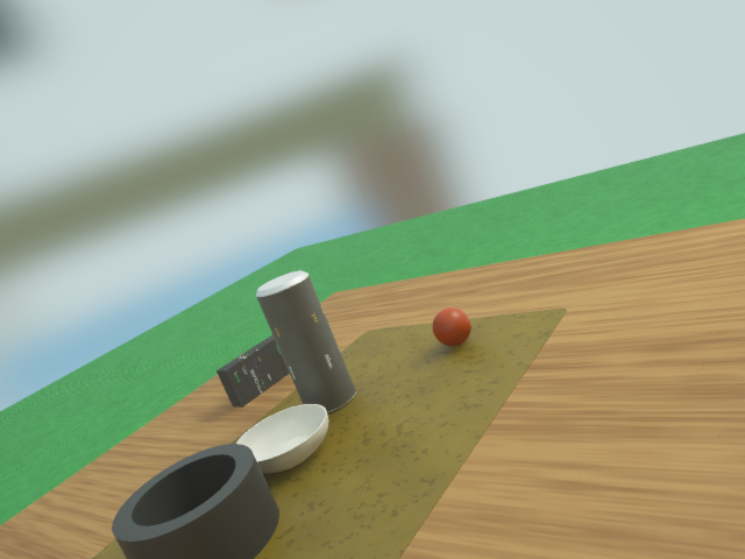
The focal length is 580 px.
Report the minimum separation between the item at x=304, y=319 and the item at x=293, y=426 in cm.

About 1.4 cm

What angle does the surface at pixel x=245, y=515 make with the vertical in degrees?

About 0 deg

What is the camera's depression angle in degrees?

About 13 deg

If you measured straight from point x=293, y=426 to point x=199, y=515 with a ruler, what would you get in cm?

About 17.5 cm

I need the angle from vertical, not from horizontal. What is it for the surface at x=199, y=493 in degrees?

About 0 deg

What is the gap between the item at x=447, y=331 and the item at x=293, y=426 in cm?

About 14.4 cm

